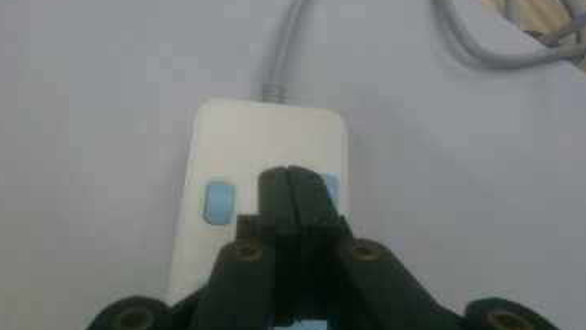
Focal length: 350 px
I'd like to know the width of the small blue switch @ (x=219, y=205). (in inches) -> 0.4
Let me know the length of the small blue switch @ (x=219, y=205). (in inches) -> 0.7
